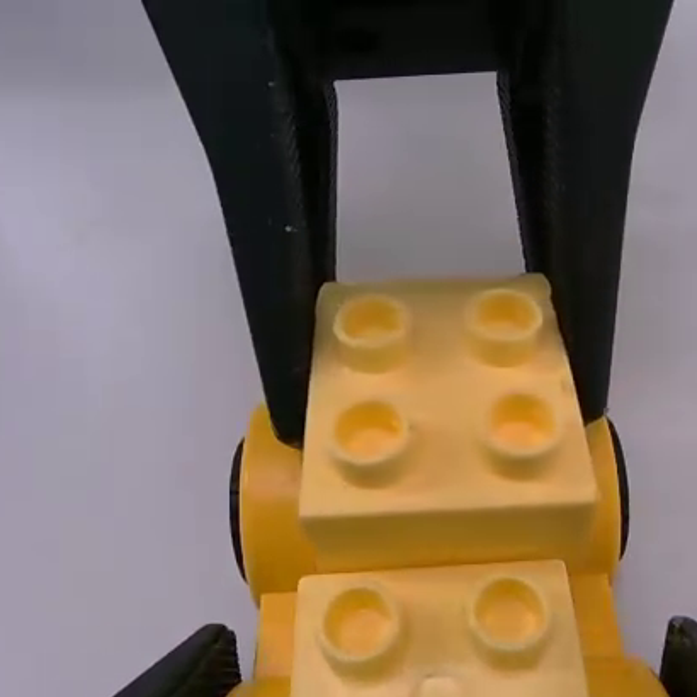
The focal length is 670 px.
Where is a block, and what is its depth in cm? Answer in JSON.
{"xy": [437, 689], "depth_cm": 7.1}
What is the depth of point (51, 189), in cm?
20.1
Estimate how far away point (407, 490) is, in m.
0.077
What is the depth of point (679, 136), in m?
0.210
